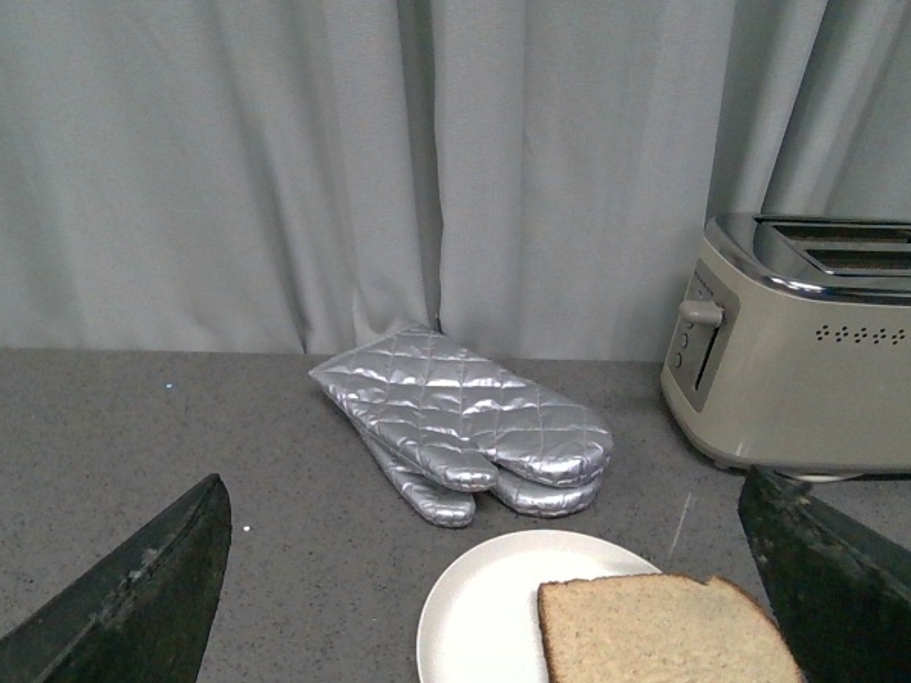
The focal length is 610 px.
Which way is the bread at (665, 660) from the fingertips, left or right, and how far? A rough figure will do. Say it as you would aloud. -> Right by one hundred thirty-three millimetres
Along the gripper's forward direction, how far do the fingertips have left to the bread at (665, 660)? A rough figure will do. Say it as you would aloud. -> One hundred forty-five millimetres
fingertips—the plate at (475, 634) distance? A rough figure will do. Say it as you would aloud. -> Three hundred thirty millimetres
